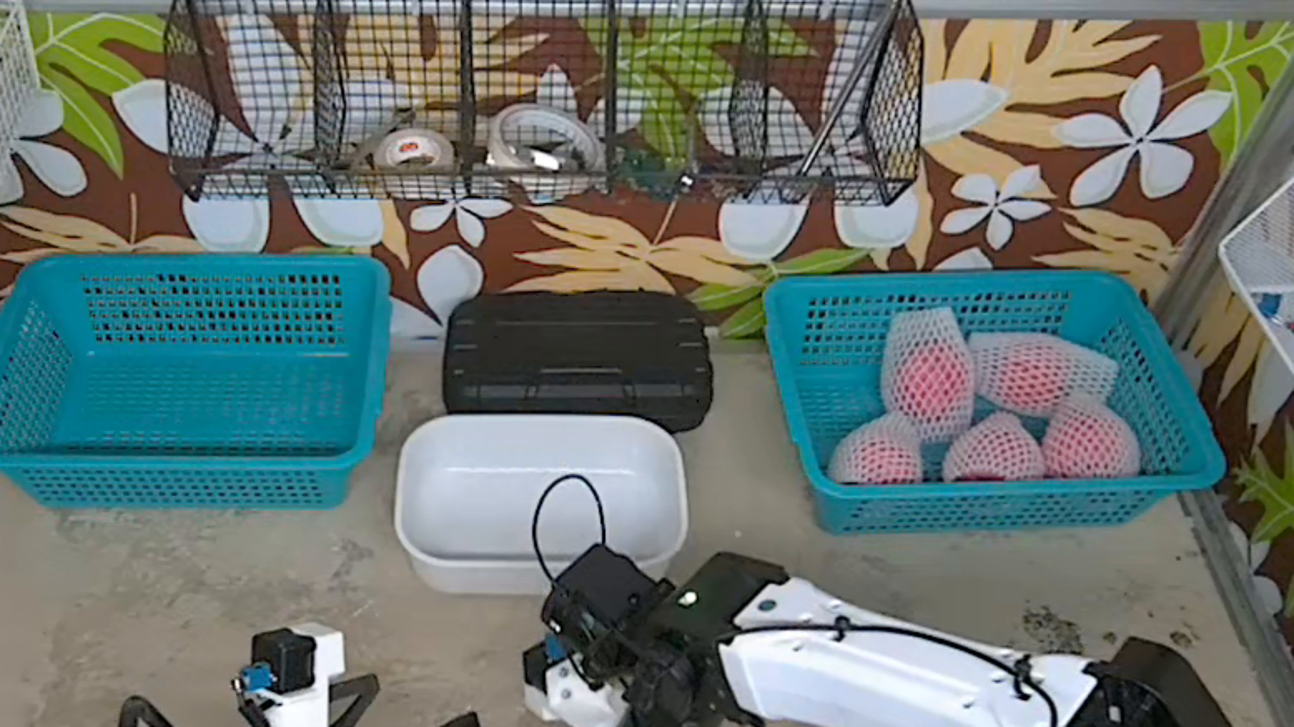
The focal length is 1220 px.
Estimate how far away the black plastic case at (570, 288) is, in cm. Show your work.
Opposite edges: (453, 288), (686, 288)
True span ≈ 23.3 cm
Span in pixels = 686 - 453 = 233 px
Depth = focal length × true span / span in pixels = 1220 × 23.3 / 233 = 122.0 cm
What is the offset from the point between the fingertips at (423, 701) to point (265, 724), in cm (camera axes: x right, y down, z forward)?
-8.4, -0.7, -10.6
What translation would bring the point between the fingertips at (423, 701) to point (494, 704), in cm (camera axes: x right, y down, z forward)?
4.5, 3.5, 17.1
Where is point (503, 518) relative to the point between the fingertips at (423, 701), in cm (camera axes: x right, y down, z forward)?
5.2, -11.4, 20.1
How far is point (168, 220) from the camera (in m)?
1.155
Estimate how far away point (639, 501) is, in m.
1.090
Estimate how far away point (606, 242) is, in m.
1.167
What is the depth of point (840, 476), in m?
1.037
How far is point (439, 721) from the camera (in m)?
0.976
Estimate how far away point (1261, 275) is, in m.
1.079
